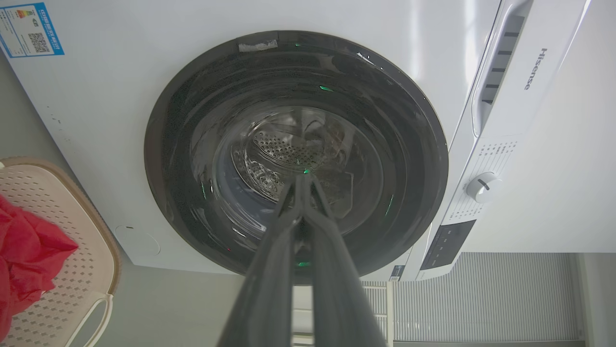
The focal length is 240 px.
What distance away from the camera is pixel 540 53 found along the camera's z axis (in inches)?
12.51

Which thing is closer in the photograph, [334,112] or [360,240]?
[334,112]

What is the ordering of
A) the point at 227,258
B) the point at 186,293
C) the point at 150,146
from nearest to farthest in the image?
the point at 150,146 < the point at 227,258 < the point at 186,293

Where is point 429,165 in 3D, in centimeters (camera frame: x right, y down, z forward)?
(19.2, -0.1, 36.8)

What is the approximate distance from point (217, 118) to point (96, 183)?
1.143ft

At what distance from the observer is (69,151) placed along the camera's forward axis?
0.439 metres

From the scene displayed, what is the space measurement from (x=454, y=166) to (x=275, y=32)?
37.4 centimetres

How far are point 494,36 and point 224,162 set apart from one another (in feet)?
1.483

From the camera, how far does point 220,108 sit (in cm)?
34.5

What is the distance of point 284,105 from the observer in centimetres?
35.0

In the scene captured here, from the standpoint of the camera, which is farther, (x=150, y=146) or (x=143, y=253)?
(x=143, y=253)

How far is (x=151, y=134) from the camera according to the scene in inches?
14.26

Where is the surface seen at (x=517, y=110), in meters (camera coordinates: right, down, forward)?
(0.338, -0.089, 0.368)

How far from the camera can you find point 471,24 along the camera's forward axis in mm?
298

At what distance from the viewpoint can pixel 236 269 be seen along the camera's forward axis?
508 millimetres

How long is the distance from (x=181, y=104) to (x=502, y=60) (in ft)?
1.522

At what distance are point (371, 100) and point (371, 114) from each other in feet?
0.073

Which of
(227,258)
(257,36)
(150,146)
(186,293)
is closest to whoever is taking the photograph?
(257,36)

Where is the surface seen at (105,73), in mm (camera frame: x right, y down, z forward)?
(-317, -144, 354)

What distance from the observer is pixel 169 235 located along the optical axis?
537 millimetres

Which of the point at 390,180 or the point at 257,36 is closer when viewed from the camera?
the point at 257,36

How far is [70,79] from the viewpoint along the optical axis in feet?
1.192

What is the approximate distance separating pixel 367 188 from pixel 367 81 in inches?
7.86
